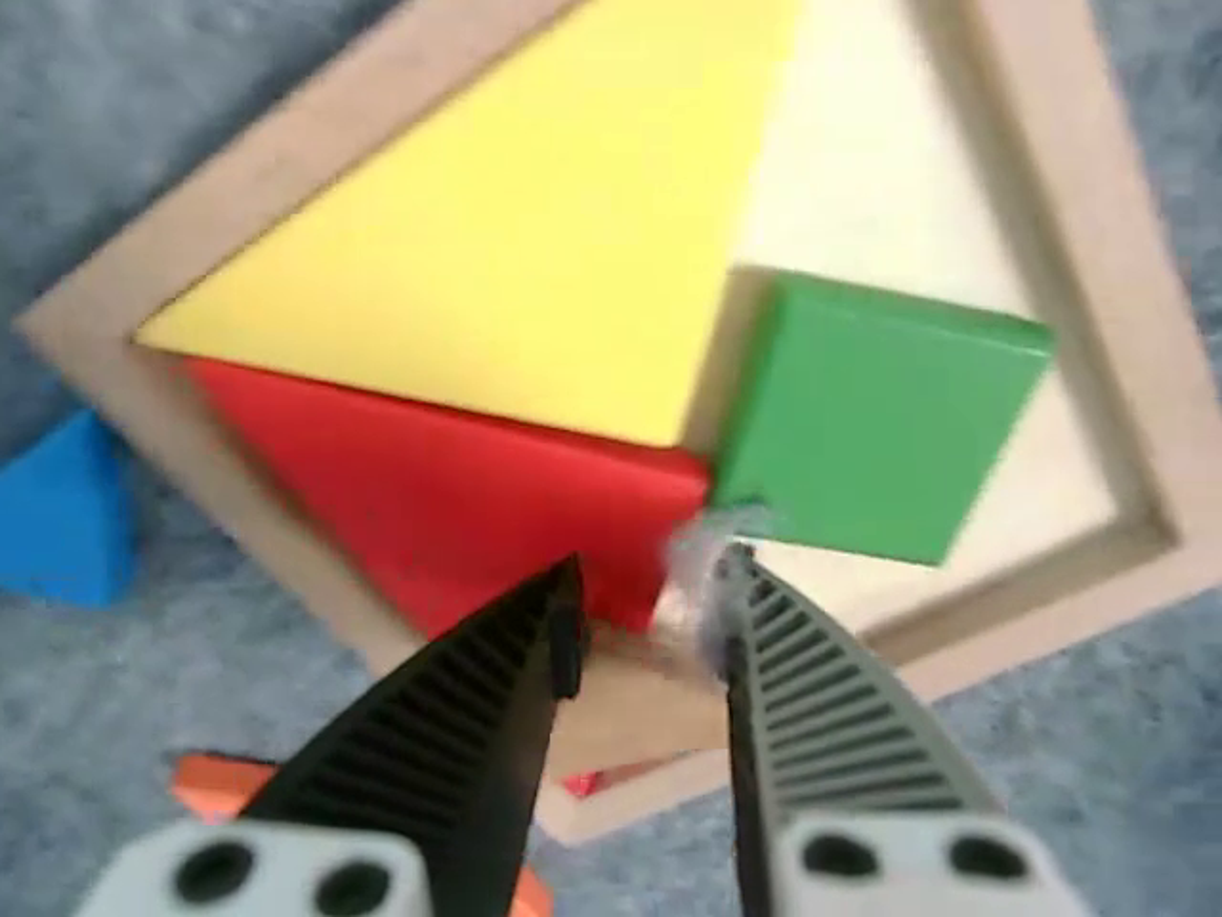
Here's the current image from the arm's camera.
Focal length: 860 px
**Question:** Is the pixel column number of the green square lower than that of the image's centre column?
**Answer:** no

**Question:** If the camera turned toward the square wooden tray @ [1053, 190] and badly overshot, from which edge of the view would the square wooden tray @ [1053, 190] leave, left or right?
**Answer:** left

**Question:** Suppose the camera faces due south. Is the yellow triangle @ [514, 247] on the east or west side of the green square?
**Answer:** east

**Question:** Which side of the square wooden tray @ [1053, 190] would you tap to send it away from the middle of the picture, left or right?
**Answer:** left

